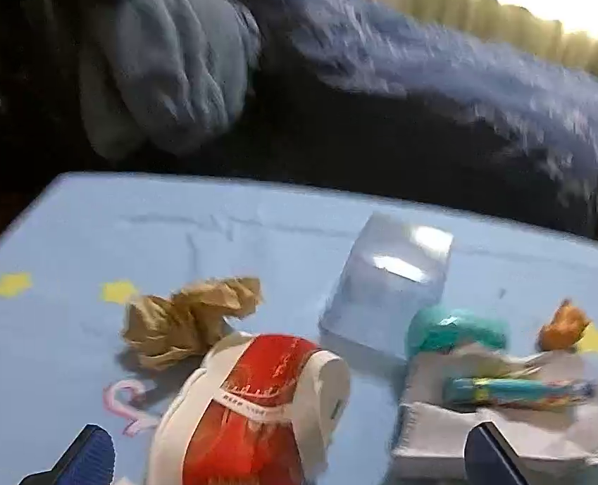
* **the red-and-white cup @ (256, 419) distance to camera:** 5.6 inches
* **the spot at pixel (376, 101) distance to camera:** 26.2 inches
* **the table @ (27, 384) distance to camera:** 7.0 inches
